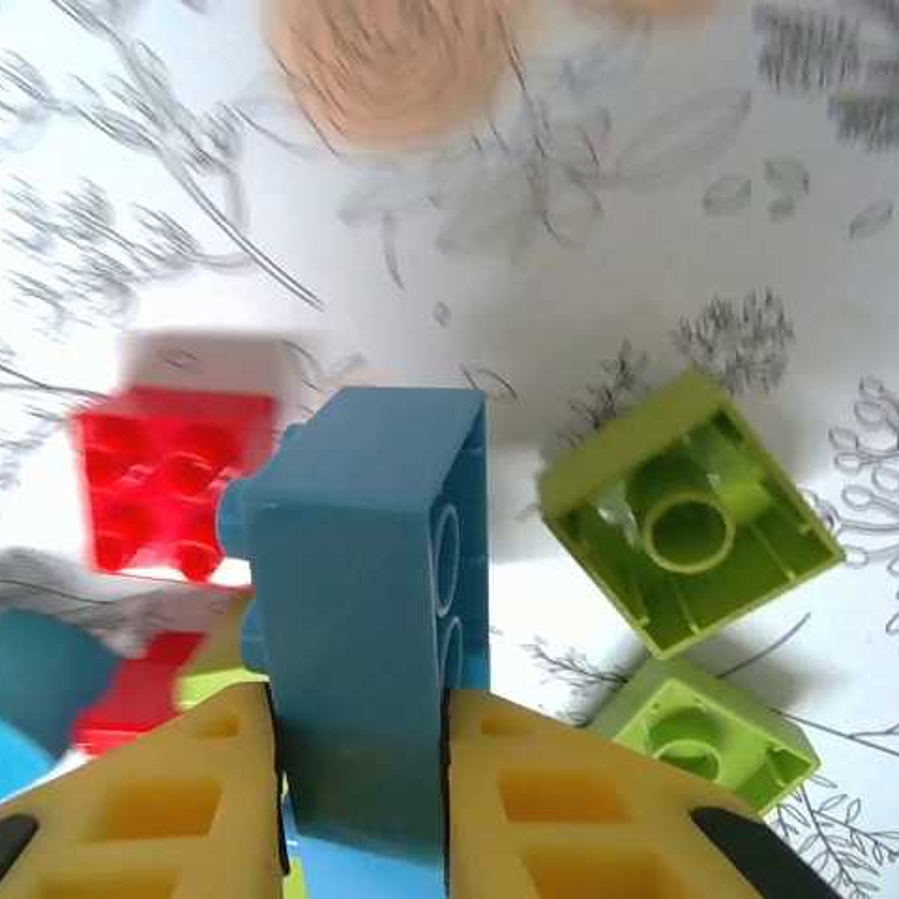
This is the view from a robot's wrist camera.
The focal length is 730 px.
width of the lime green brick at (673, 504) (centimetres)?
Maybe 3.1 cm.

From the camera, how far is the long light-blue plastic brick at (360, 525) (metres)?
I'd estimate 0.068 m.

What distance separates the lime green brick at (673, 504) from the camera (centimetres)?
10.9 cm, roughly.

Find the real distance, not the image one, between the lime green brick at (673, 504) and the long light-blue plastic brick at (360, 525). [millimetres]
Straight line: 63 mm.

